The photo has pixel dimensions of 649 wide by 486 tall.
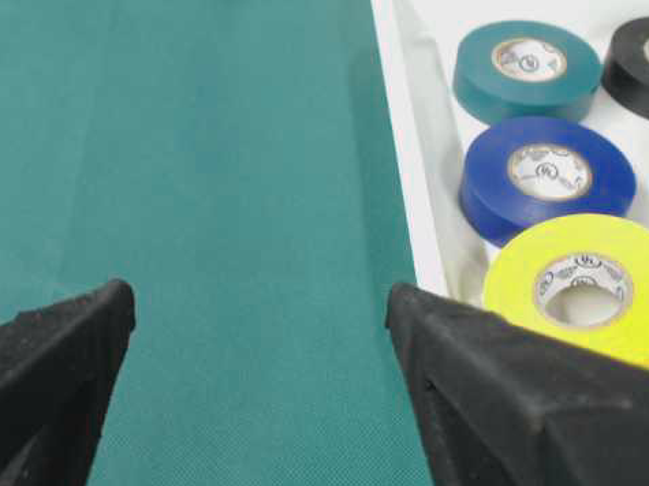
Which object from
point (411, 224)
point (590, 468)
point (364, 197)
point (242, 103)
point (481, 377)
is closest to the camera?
point (590, 468)

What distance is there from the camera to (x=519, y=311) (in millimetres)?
343

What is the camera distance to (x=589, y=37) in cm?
50.6

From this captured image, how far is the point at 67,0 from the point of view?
517 mm

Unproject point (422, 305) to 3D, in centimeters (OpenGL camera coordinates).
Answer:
(1.5, -0.9, -13.5)

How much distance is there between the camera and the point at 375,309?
1.220ft

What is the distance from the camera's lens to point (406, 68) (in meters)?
0.429

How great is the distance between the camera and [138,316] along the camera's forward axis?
1.195ft

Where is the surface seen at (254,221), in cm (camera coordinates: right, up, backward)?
(-3.2, 1.0, -40.3)

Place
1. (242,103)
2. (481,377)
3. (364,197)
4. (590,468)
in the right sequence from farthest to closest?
1. (242,103)
2. (364,197)
3. (481,377)
4. (590,468)

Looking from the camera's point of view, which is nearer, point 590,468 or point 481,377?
point 590,468

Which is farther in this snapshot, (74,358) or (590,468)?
(74,358)

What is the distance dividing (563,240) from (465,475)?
24.9cm

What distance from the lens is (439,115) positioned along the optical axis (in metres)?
0.455

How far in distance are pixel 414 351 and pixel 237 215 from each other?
274 mm

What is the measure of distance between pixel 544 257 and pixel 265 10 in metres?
0.245

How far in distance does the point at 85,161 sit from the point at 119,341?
29.7 centimetres

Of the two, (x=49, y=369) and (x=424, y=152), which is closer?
(x=49, y=369)

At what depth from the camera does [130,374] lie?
344 millimetres

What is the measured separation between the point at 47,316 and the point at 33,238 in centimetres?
28.0

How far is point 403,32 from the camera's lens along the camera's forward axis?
47.0 centimetres

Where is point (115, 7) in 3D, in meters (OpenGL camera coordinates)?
(-0.121, 0.137, -0.514)

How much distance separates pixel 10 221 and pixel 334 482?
0.192 metres
